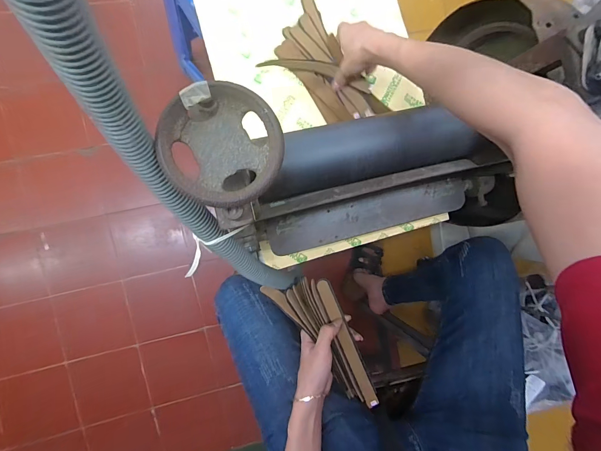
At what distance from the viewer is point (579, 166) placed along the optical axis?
0.212 m

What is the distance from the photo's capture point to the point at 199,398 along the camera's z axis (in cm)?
99.3

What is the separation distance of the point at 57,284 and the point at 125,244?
0.680 feet

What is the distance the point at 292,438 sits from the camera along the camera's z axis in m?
0.412

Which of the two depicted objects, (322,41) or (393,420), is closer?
(393,420)

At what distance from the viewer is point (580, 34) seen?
31.0cm

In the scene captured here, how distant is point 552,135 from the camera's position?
229 mm

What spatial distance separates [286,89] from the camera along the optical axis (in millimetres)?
529

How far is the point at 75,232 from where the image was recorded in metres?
0.914

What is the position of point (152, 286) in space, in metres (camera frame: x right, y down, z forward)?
(-0.437, 0.181, 0.960)

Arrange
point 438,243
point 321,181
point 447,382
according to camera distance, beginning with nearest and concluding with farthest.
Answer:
point 321,181
point 447,382
point 438,243

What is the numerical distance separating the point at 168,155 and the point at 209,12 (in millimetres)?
442

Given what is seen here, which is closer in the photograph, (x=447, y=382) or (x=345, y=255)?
(x=447, y=382)

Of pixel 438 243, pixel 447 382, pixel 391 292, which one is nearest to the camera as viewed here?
pixel 447 382

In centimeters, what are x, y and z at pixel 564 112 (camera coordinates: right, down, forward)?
(19.0, -8.2, 23.4)

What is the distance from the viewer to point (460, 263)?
1.928 feet

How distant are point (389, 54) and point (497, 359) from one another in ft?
1.529

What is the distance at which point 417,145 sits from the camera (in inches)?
15.99

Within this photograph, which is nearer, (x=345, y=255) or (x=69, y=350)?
(x=69, y=350)

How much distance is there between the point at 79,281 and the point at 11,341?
0.221 meters

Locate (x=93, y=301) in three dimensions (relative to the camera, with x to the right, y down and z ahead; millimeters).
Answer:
(-587, 216, 920)

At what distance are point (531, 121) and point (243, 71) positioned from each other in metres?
0.424

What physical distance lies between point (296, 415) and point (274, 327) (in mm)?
118
